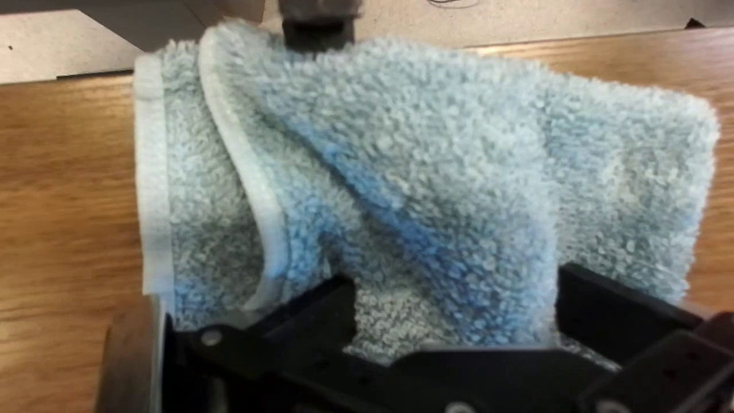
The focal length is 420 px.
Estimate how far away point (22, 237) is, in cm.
13.1
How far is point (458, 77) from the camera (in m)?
0.123
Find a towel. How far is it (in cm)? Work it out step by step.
Position in the image: (429, 127)
Endpoints: (136, 160), (692, 249)
Apparent span = √((692 − 136)² + (249 − 160)²) = 563 px
Physical span ≈ 17.0 cm
Distance = focal length × physical span ÷ apparent span = 420 × 17.0 ÷ 563 = 12.7 cm
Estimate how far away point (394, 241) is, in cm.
12.6
